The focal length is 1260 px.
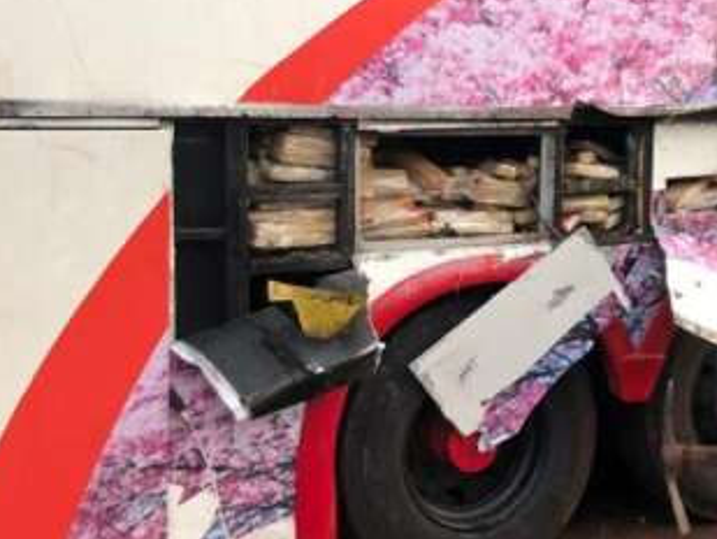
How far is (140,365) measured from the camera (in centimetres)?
335

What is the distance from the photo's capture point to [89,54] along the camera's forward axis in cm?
322

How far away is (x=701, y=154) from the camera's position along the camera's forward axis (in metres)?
4.29

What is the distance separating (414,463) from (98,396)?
1221 mm

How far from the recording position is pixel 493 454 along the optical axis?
13.7ft

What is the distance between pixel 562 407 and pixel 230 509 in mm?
1247

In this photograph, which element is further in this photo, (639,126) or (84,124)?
(639,126)

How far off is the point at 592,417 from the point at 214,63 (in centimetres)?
186

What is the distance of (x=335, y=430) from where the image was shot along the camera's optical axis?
12.5 feet

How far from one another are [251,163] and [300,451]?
2.80 feet

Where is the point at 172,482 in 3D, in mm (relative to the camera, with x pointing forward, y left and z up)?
(3458, 497, -571)

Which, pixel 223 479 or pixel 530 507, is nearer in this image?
pixel 223 479

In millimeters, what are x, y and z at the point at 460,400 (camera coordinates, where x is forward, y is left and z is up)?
(3926, -320, -410)

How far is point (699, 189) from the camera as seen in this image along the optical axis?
4317 millimetres

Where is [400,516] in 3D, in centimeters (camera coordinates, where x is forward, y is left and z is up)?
(397, -13, -77)

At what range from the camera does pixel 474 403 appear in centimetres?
394

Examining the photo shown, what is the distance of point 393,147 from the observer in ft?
13.0

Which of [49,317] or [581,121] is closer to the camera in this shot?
[49,317]

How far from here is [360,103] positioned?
3603 mm

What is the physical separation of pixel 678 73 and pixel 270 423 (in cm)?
182

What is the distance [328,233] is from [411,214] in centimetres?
33
